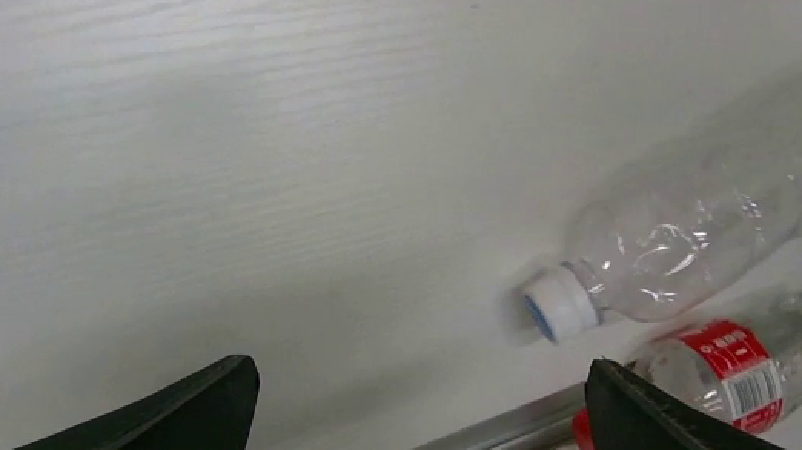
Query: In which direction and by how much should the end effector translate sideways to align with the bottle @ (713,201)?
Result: About 0.146 meters to the right.
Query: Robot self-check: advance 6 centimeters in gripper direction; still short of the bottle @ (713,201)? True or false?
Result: True
